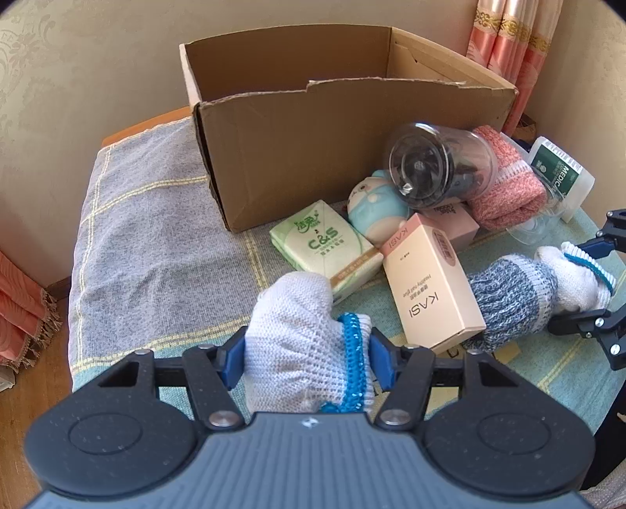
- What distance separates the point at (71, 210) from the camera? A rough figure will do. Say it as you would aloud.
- fifty-seven centimetres
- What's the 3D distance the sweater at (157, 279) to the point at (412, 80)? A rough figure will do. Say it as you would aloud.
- not in frame
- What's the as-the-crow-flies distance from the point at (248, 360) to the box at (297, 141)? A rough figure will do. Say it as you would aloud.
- thirteen centimetres
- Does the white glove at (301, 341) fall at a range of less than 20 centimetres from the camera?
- yes
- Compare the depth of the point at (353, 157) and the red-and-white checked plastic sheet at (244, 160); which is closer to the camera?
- no red-and-white checked plastic sheet in view
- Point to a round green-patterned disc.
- not visible
